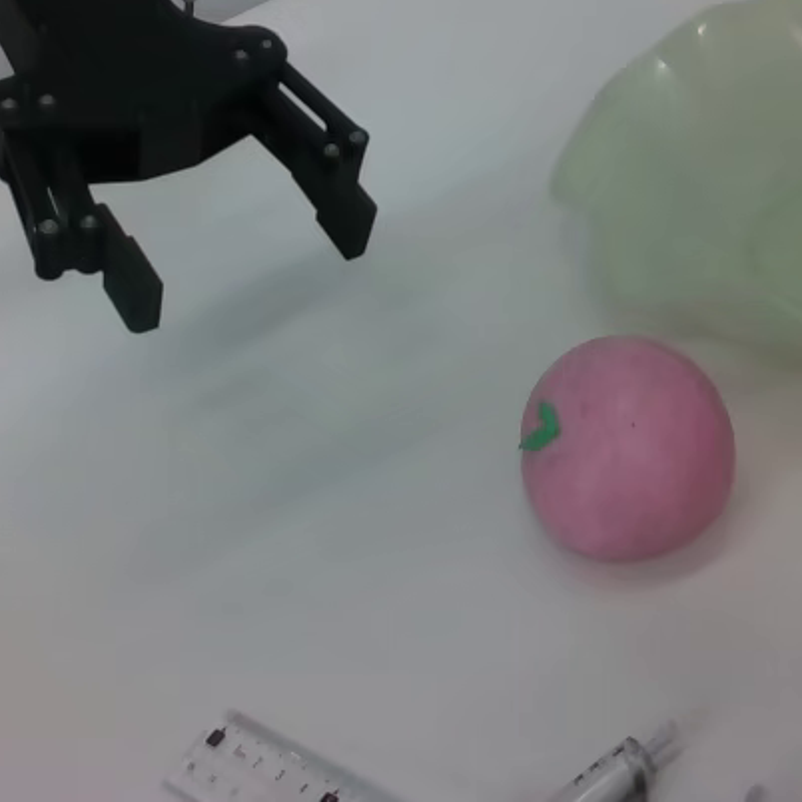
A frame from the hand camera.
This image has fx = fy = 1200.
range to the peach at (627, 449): 0.34 metres
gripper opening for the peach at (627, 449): 0.06 metres
